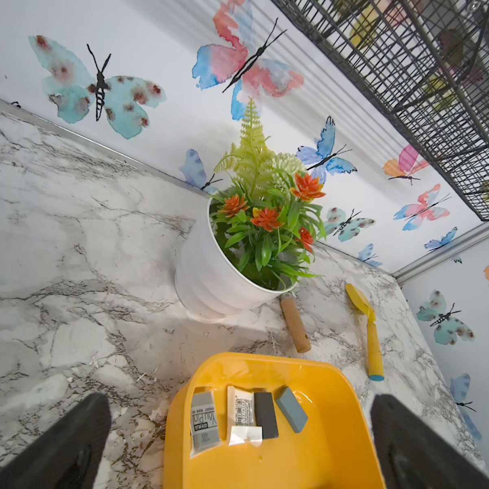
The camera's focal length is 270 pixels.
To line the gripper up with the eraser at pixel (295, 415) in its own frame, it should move 7.1 cm to the right and 23.6 cm down.
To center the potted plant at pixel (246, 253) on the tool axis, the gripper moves 0.9 cm to the right and 3.8 cm down.
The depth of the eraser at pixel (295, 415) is 33.9 cm.
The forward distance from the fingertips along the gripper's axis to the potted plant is 17.8 cm.
